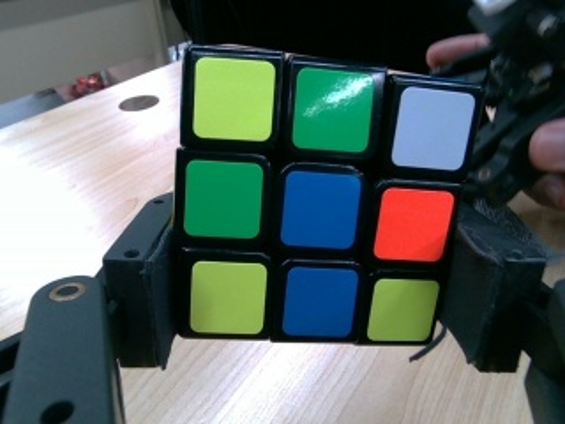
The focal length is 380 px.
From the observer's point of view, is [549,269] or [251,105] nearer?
[251,105]

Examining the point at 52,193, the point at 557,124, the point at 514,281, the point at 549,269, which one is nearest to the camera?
the point at 514,281

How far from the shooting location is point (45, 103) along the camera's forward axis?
58.01 inches

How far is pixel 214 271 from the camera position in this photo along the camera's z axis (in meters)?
0.084

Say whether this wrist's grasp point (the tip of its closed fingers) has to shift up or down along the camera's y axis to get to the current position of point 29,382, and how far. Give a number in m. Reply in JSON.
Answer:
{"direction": "down", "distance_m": 0.021}

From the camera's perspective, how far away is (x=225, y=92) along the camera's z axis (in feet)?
0.250

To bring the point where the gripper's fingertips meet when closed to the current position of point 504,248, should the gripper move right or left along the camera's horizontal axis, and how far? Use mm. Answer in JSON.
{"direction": "right", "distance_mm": 39}

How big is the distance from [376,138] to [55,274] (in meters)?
0.236

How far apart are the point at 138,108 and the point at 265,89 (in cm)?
41.8

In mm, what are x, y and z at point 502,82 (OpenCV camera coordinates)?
(111, -66, 199)

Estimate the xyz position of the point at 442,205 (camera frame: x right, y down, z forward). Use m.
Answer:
(0.034, -0.001, 0.085)

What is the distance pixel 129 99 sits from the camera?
18.38 inches

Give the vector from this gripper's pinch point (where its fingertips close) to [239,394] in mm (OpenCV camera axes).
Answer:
(-24, 83, 65)

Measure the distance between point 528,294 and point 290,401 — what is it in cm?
13.1

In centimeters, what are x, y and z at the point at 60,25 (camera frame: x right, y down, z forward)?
(-83.9, -70.6, 139.7)

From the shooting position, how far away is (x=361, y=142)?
80 mm

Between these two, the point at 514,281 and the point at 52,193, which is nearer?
the point at 514,281

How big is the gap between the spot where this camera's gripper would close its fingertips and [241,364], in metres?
0.110

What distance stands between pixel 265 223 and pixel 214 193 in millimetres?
13

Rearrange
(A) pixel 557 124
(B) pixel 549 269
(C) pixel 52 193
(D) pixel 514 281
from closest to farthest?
(D) pixel 514 281, (A) pixel 557 124, (B) pixel 549 269, (C) pixel 52 193

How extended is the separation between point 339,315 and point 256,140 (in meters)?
0.043

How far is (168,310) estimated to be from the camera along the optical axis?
82 mm

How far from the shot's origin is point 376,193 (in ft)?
0.269

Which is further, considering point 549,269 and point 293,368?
point 549,269

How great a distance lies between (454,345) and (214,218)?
0.544 ft

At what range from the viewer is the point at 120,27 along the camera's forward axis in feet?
5.224

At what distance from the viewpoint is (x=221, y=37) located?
1.445m
